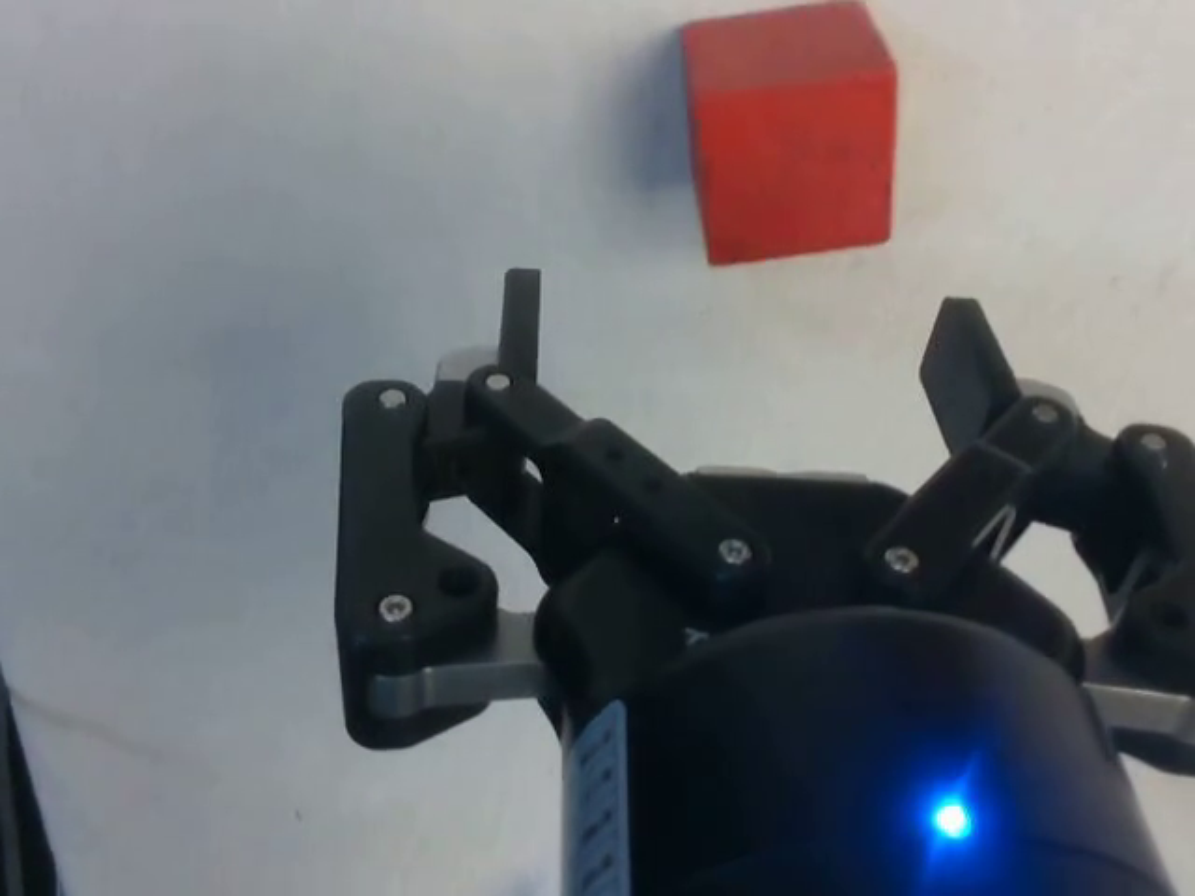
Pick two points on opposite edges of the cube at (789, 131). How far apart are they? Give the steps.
Real size ≈ 5.1 cm
Edges: (692, 142), (896, 119)
Size in pixels = √((896 - 692)² + (142 - 119)²) = 205 px
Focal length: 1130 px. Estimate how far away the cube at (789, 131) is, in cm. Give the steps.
Depth = focal length · real size / size in pixels = 1130 · 5.1 / 205 = 28.1 cm
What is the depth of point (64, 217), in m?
0.36
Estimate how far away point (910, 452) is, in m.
0.43
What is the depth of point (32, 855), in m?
0.58
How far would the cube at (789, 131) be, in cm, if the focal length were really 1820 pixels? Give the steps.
Depth = focal length · real size / size in pixels = 1820 · 5.1 / 205 = 45.3 cm
